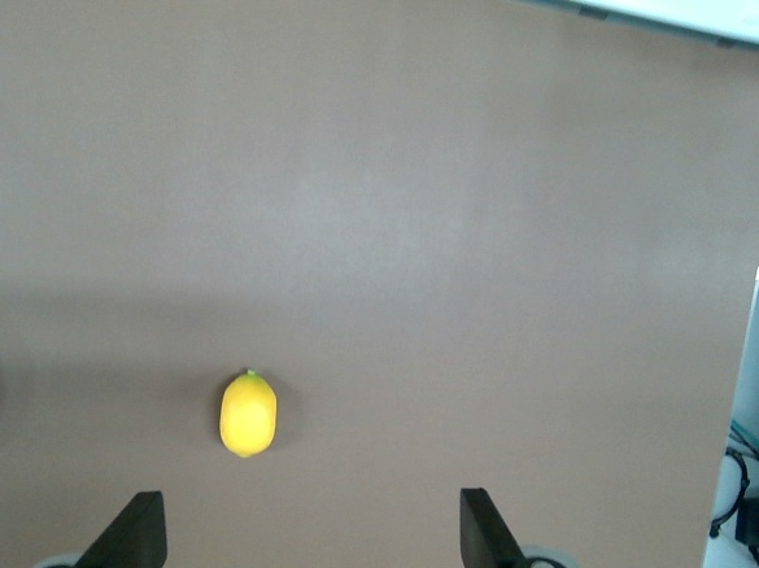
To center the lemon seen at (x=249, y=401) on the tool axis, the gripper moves 8.6 cm left and 7.2 cm down.
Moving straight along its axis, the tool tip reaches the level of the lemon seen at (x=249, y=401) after 34.9 cm.
